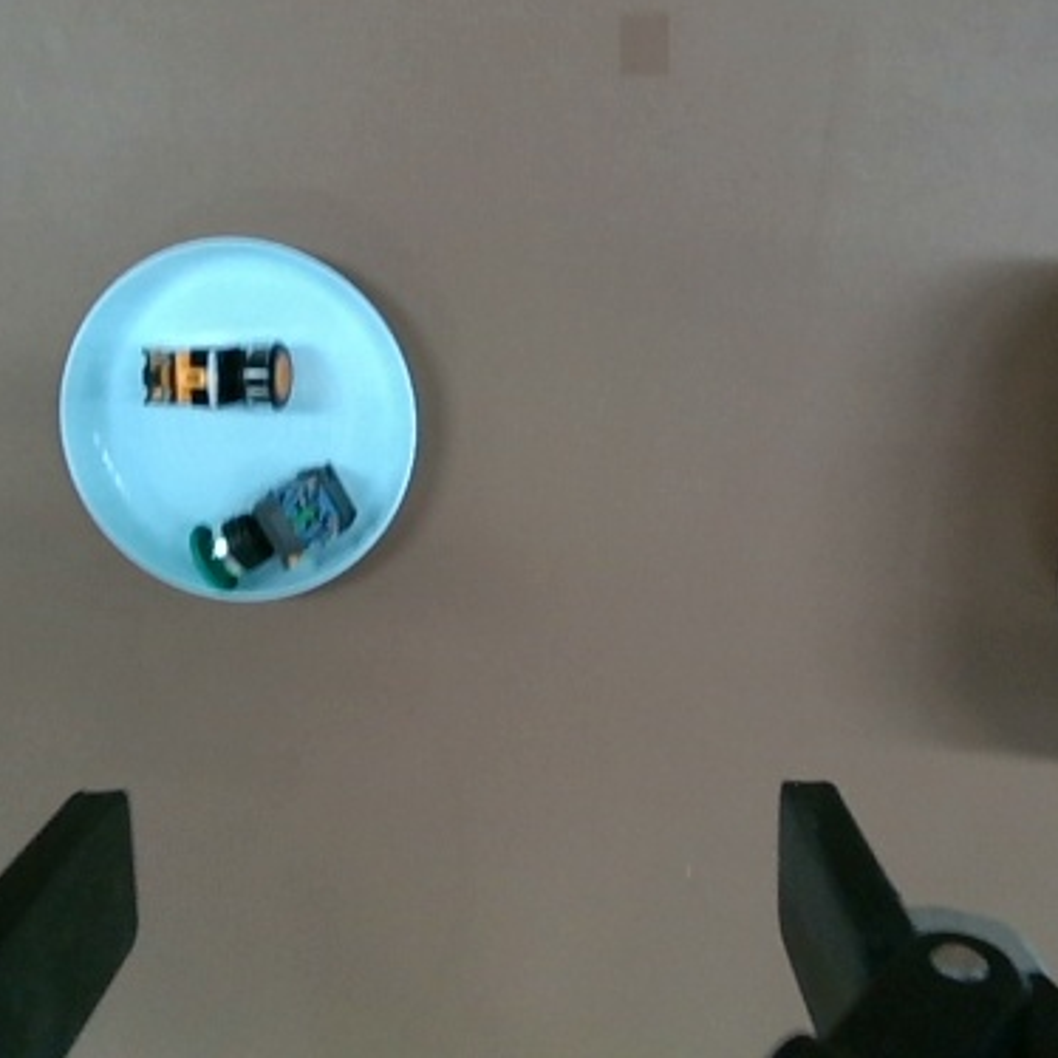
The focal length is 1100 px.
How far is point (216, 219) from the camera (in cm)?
55.9
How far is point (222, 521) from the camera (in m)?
0.579
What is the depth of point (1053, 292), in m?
0.533
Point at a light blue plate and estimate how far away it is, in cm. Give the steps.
Location: (157, 471)
Edge pixels: (109, 289), (369, 549)
Size in the image = √((369 - 109)² + (549 - 289)²) = 368 px
True size ≈ 18.6 cm
Depth = focal length × true size / size in the image = 1100 × 18.6 / 368 = 55.6 cm
